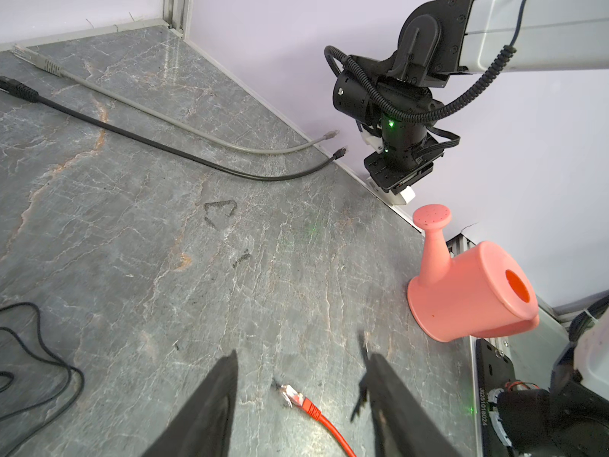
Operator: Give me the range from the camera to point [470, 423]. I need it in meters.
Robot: 0.335 metres
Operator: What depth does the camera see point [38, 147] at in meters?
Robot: 0.249 metres
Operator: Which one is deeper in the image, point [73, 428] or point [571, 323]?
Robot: Point [571, 323]
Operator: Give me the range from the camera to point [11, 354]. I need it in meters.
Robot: 0.176 metres
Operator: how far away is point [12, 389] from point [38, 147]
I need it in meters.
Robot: 0.206 metres
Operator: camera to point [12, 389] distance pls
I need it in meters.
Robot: 0.169 metres
